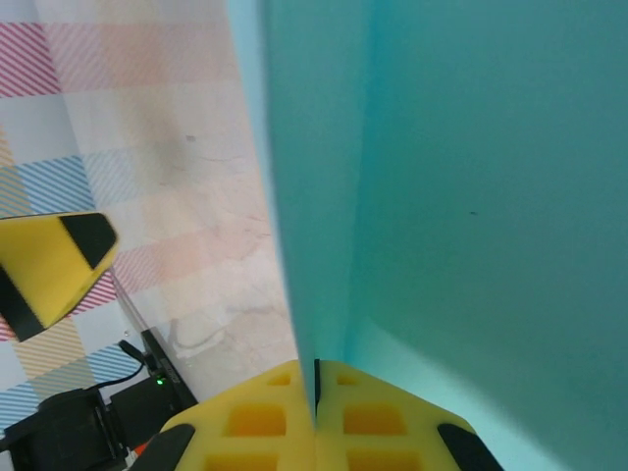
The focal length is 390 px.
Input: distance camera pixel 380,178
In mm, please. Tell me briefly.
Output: The distance from the camera to pixel 380,178 is 100 millimetres.
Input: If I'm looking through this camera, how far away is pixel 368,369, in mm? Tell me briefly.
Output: Pixel 368,369 has a depth from the camera of 130 millimetres.
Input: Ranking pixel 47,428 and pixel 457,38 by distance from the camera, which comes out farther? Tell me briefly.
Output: Of the pair pixel 47,428 and pixel 457,38, the one farther out is pixel 47,428.
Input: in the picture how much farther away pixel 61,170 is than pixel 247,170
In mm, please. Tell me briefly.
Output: Taking pixel 247,170 as the reference, pixel 61,170 is farther away by 401 millimetres.
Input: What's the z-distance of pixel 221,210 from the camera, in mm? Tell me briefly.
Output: Pixel 221,210 sits 189 millimetres from the camera.
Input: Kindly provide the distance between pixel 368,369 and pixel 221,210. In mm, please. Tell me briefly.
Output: As the crow flies, pixel 368,369 to pixel 221,210 is 104 millimetres.
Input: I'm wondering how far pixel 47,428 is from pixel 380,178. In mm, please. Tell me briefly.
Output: From pixel 380,178 to pixel 47,428 it is 411 millimetres.
